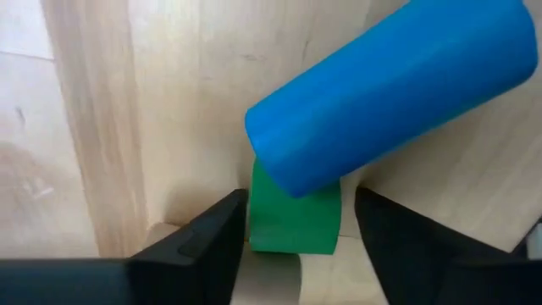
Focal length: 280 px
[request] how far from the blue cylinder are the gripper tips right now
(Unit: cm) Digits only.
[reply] 6.3
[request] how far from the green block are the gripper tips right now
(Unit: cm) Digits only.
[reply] 2.8
